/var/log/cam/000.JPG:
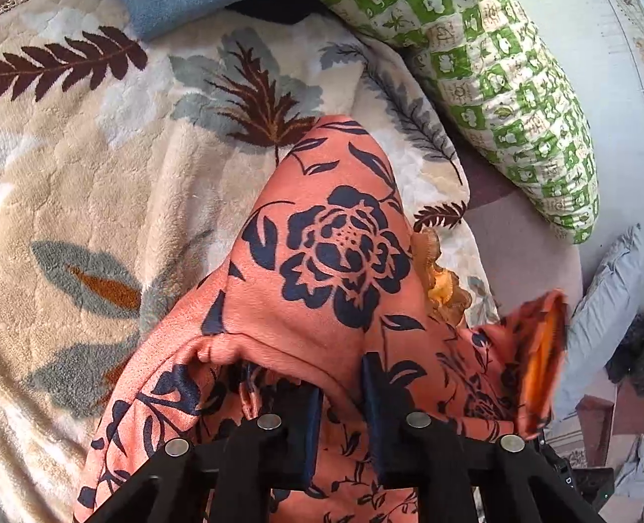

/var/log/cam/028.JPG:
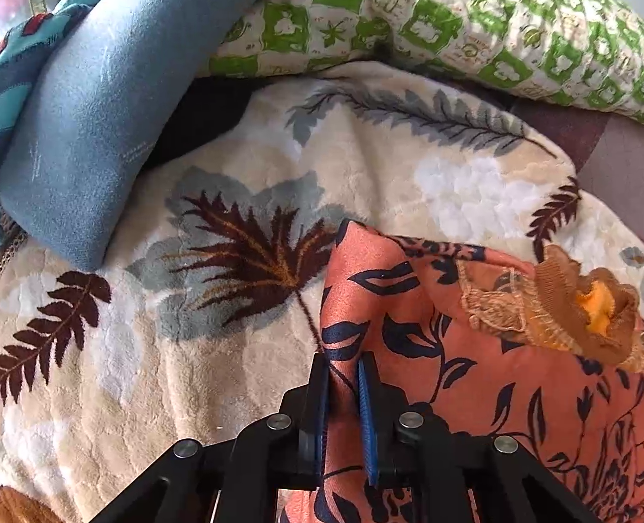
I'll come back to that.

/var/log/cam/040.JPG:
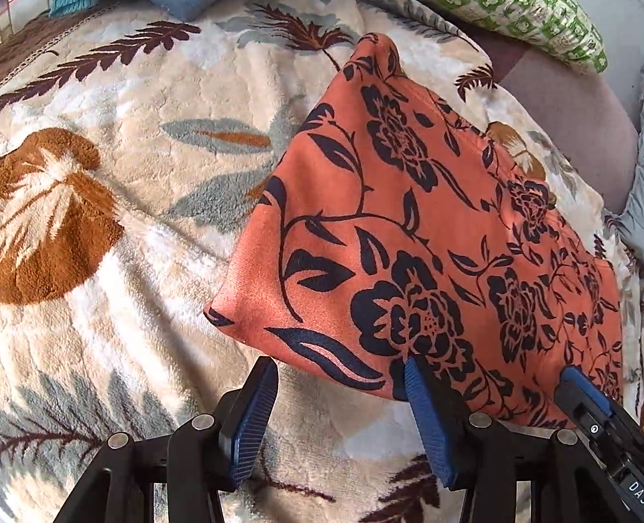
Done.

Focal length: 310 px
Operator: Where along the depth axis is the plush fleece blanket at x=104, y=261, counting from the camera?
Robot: I'd estimate 13.3 cm.
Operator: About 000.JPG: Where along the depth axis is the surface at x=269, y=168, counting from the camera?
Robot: Somewhere near 23.1 cm.
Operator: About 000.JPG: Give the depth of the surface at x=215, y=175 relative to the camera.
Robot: It's roughly 19.4 cm from the lens.
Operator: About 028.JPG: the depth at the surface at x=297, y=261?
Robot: The camera is 19.6 cm from the surface at x=297, y=261.
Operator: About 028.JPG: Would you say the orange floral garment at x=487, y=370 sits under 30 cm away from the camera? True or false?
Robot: true
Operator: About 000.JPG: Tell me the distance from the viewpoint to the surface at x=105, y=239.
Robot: 14.4 cm.
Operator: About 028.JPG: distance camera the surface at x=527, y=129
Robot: Roughly 23.5 cm from the viewpoint.
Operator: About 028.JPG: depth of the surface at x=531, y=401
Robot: Around 13.5 cm.
